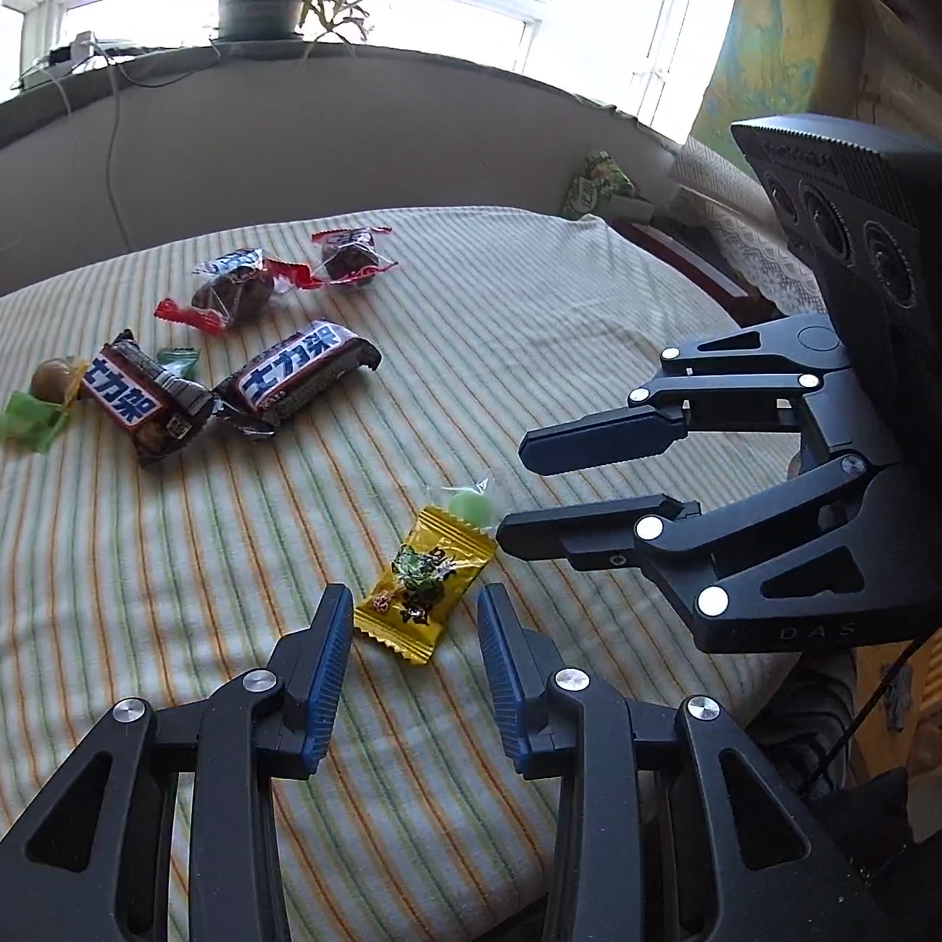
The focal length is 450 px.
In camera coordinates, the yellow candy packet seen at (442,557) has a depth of 5.3 inches.
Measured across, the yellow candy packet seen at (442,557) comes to 0.9 inches.
